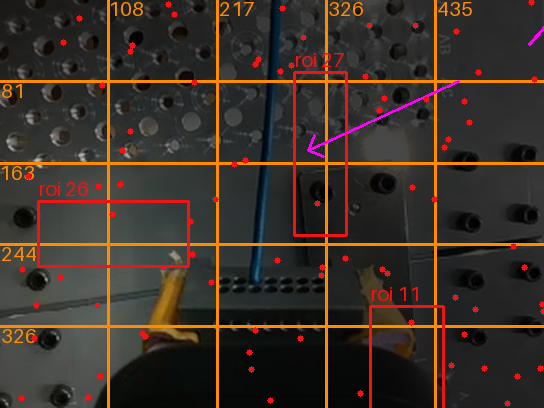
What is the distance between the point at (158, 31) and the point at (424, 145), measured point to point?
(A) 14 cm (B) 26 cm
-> (A)
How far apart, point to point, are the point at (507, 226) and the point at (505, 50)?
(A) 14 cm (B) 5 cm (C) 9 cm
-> (C)
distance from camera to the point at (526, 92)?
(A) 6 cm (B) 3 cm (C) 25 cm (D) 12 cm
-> (C)
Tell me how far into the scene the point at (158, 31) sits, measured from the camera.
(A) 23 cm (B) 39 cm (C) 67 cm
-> (A)
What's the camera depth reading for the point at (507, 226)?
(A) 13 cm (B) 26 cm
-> (B)
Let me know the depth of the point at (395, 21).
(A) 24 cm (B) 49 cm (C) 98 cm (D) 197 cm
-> (A)
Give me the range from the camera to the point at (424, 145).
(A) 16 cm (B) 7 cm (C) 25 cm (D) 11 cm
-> (C)
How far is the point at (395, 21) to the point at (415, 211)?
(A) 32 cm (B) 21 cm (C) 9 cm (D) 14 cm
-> (C)
